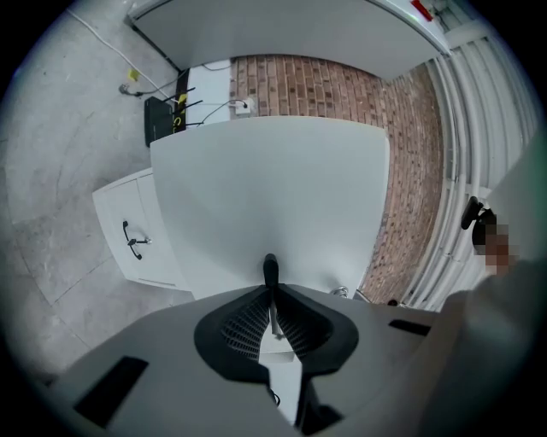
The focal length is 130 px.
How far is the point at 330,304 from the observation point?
0.221 ft

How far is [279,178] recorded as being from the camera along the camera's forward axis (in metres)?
0.095

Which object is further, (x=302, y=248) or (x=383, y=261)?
(x=383, y=261)

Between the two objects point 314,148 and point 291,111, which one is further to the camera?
point 291,111

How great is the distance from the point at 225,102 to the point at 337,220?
3.078 feet

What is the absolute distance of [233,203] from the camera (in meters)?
0.100

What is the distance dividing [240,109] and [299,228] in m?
0.880

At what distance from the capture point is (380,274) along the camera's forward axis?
1.087 metres

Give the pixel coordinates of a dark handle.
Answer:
(130,239)

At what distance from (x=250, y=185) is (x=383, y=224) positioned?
4.092 ft

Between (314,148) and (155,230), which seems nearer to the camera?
(314,148)

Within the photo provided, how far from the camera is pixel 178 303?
50.9 cm

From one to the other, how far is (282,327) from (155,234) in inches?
12.42

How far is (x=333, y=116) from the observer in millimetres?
659

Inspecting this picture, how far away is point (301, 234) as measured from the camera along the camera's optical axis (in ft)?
0.348

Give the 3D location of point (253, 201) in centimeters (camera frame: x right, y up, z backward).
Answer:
(-1.6, 1.3, -10.0)

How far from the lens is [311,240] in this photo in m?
0.107

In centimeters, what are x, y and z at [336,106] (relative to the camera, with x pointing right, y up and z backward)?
(40.6, 73.3, -63.6)
